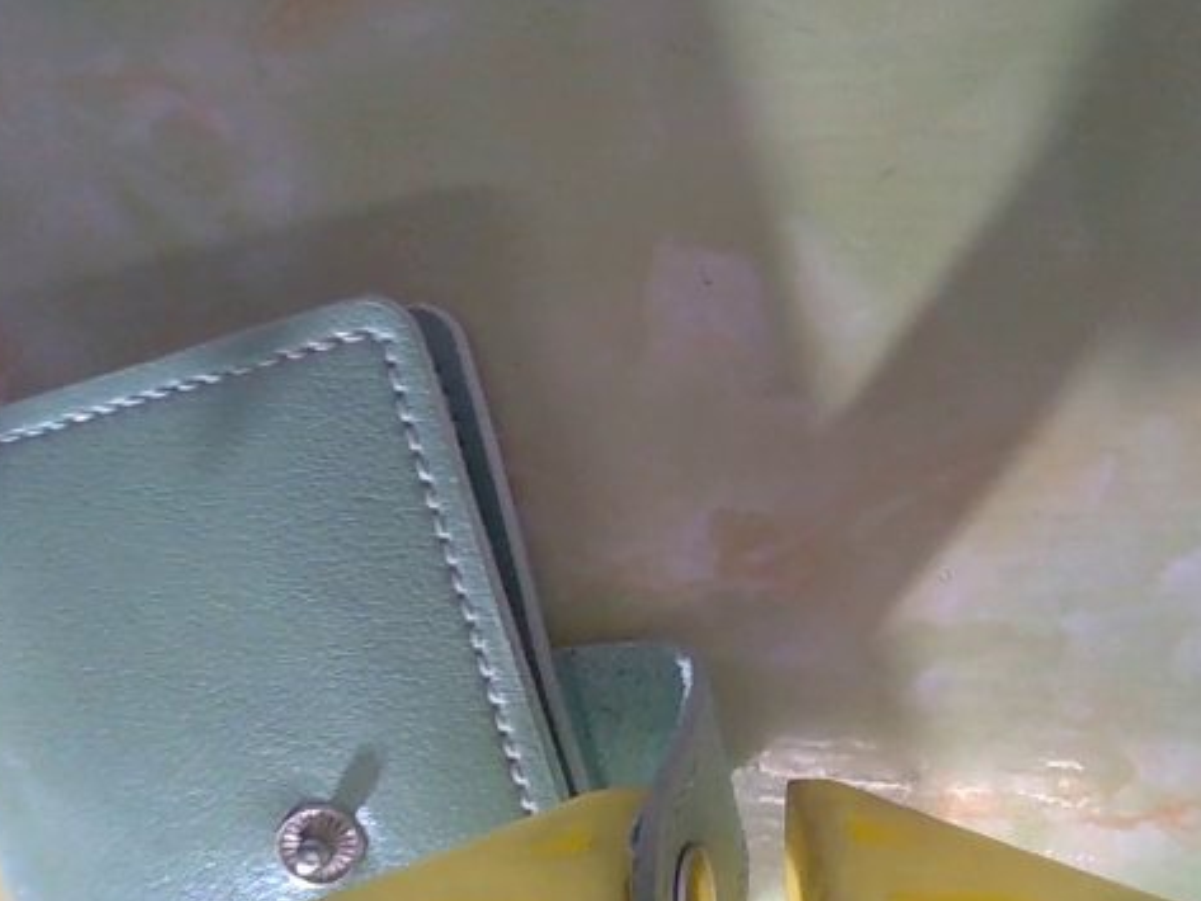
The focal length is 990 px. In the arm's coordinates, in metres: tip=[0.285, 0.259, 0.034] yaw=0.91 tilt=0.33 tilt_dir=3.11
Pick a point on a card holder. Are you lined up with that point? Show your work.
Card holder: pixel (212, 590)
Going straight down, the gripper lands at: (721, 826)
Error right in the picture ~ -0.051 m
Error up in the picture ~ 0.022 m
Picture right, in the arm's axes = (cos(yaw), sin(yaw)) = (cos(0.91), sin(0.91)) = (0.614, 0.790)
Picture up, in the arm's axes = (-sin(yaw), cos(yaw)) = (-0.790, 0.614)
Move = error right * picture right + error up * picture up = -0.051 * (0.614, 0.790) + 0.022 * (-0.790, 0.614) = (-0.049, -0.027) m
Goal = tip + move = (0.285, 0.259) + (-0.049, -0.027) = (0.236, 0.232) m
Distance to move = sqrt((-0.049)**2 + (-0.027)**2) = 0.056 m
Lined up (within 0.02 m)? 0.056 >= 0.02, so no
